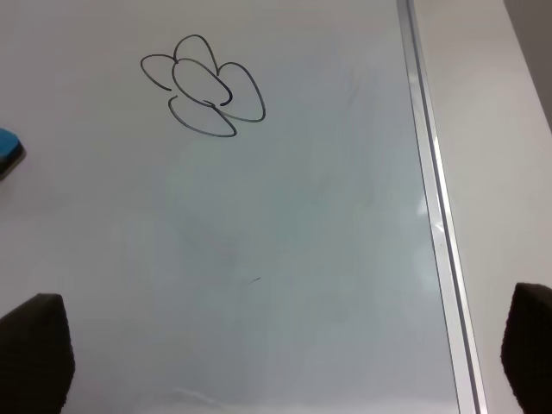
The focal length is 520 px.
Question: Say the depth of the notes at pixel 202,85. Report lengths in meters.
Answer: Around 0.551 m

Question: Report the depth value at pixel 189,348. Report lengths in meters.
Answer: Around 0.379 m

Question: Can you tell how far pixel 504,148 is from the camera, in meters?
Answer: Around 0.511 m

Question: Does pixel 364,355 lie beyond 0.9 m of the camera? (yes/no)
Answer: No

